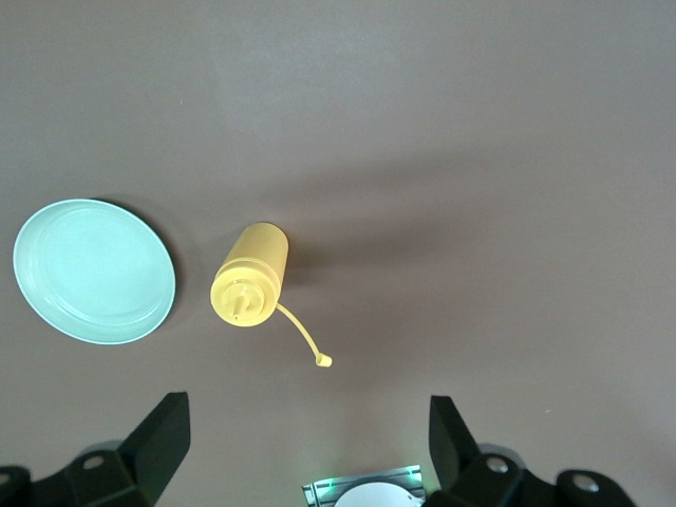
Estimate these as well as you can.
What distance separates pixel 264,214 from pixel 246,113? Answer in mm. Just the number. 123
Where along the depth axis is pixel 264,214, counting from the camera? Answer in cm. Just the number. 51.9
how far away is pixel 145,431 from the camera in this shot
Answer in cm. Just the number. 12.1
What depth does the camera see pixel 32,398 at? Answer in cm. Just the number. 60.1
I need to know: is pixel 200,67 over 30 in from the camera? no
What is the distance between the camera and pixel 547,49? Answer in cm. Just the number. 46.3
